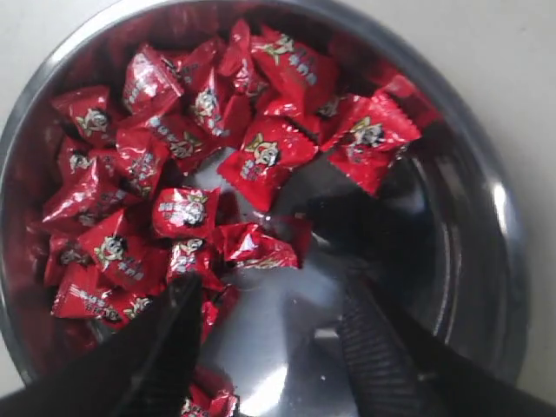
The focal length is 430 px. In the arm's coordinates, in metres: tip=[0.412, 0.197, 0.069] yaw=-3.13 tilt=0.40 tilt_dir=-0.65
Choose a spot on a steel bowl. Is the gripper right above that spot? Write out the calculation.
Steel bowl: pixel (450, 261)
Going straight down, the gripper lands at: (328, 241)
Error right in the picture ≈ 0.052 m
Error up in the picture ≈ -0.003 m
Picture right, in the arm's axes = (cos(yaw), sin(yaw)) = (cos(-3.13), sin(-3.13)) = (-1.000, -0.012)
Picture up, in the arm's axes = (-sin(yaw), cos(yaw)) = (0.012, -1.000)
Move = error right * picture right + error up * picture up = 0.052 * (-1.000, -0.012) + (-0.003) * (0.012, -1.000) = (-0.052, 0.002) m
New position = tip + move = (0.412, 0.197) + (-0.052, 0.002) = (0.360, 0.199) m
Length of the move = sqrt((-0.052)^2 + 0.002^2) = 0.052 m
Lined up (within 0.02 m)? 0.052 >= 0.02, so no
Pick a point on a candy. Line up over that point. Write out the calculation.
Candy: pixel (274, 148)
Going straight down, the gripper lands at: (328, 241)
Error right in the picture ≈ -0.023 m
Error up in the picture ≈ 0.043 m
Picture right, in the arm's axes = (cos(yaw), sin(yaw)) = (cos(-3.13), sin(-3.13)) = (-1.000, -0.012)
Picture up, in the arm's axes = (-sin(yaw), cos(yaw)) = (0.012, -1.000)
Move = error right * picture right + error up * picture up = -0.023 * (-1.000, -0.012) + 0.043 * (0.012, -1.000) = (0.024, -0.043) m
New position = tip + move = (0.412, 0.197) + (0.024, -0.043) = (0.436, 0.154) m
Length of the move = sqrt(0.024^2 + (-0.043)^2) = 0.049 m
Lined up to begin with (within 0.02 m)? 0.049 >= 0.02, so no
